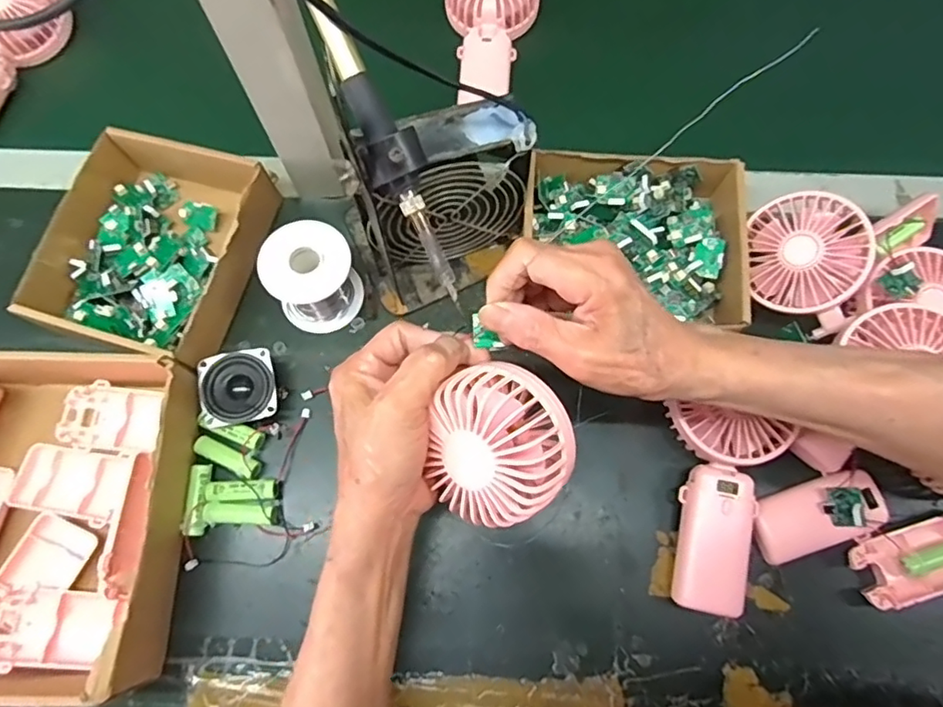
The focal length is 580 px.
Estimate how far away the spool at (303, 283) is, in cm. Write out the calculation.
Edges: (310, 219), (310, 333)
True size ≈ 8.7 cm
Apparent size = 333 - 219 = 114 px
Distance = focal length × true size / apparent size = 580 × 8.7 / 114 = 44.3 cm
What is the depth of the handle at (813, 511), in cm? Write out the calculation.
Edges: (755, 536), (881, 493)
True size ≈ 9.3 cm
Apparent size = √((881 - 755)² + (536 - 493)²) = 133 px
Distance = focal length × true size / apparent size = 580 × 9.3 / 133 = 40.6 cm
